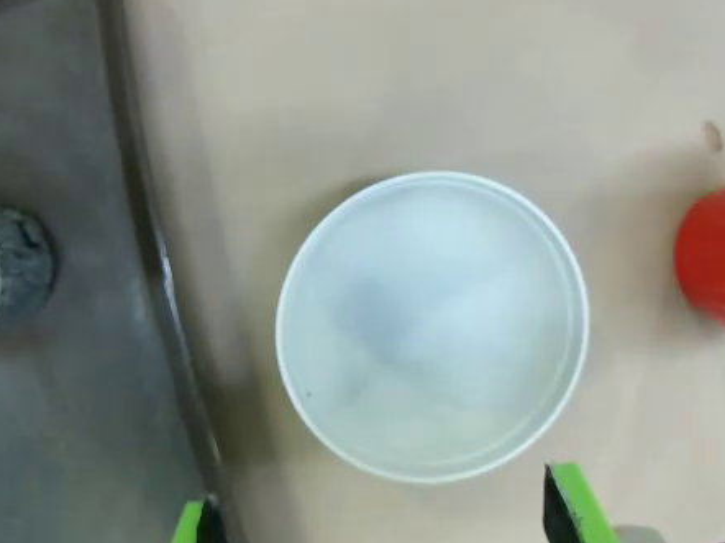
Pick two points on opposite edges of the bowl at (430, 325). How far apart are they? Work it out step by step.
Real span ≈ 12.9 cm
Edges: (432, 173), (432, 483)
Apparent span = 483 - 173 = 310 px
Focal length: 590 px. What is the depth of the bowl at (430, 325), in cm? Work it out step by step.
Distance from the camera = focal length * real span / apparent span = 590 * 12.9 / 310 = 24.6 cm
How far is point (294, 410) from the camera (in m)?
0.254
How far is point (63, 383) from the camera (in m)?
0.237
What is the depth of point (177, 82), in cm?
23.2
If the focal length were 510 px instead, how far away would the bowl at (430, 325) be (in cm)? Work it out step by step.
Distance from the camera = focal length * real span / apparent span = 510 * 12.9 / 310 = 21.2 cm
